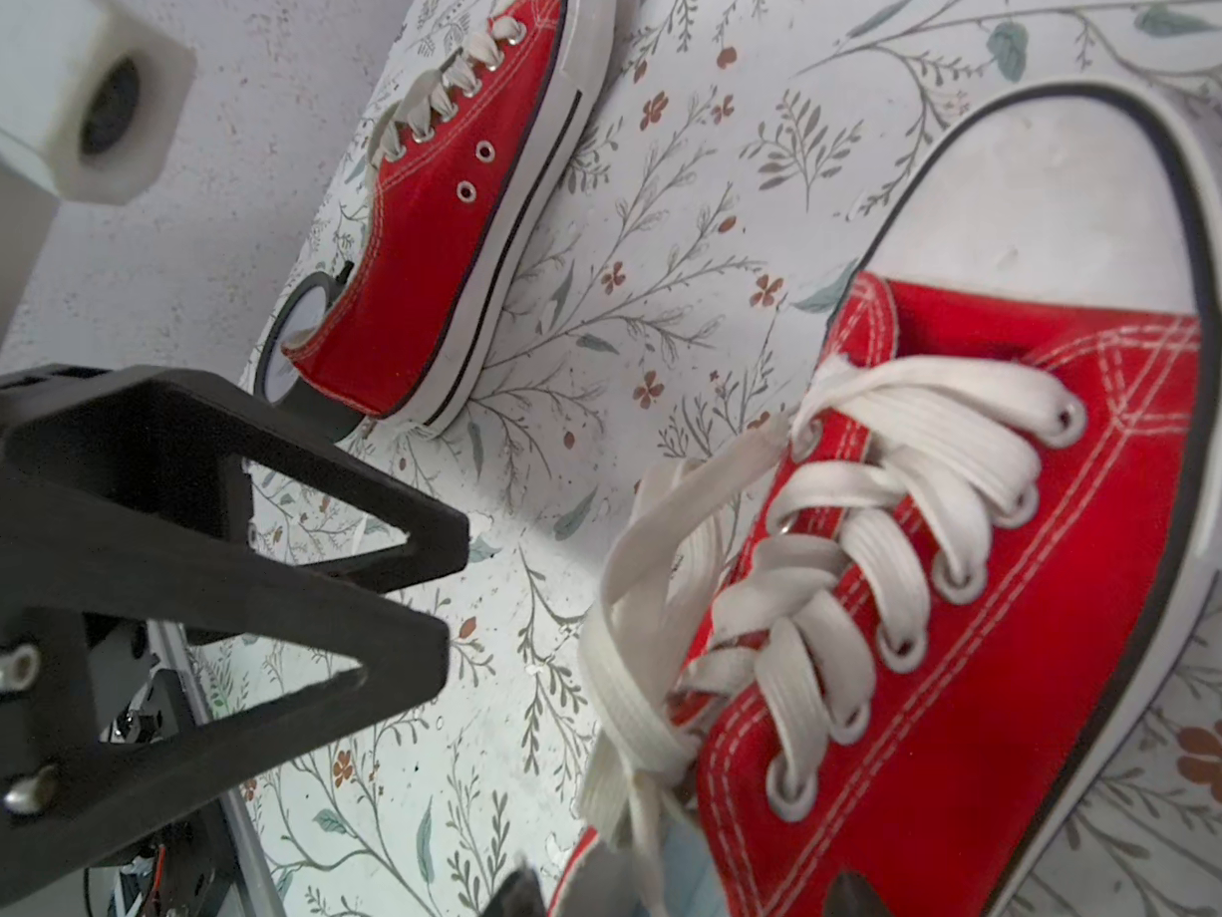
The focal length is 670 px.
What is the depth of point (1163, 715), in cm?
13.4
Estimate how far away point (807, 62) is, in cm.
24.9
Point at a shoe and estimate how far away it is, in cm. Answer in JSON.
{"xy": [934, 641], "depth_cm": 11.7}
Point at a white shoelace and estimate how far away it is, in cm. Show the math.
Position in the image: (429, 98)
Edge pixels: (373, 160), (514, 19)
Size in pixels = sqrt((514 - 373)^2 + (160 - 19)^2) = 199 px
Actual size: about 8.8 cm
Depth = focal length * actual size / size in pixels = 670 * 8.8 / 199 = 29.6 cm
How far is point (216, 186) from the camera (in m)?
0.566
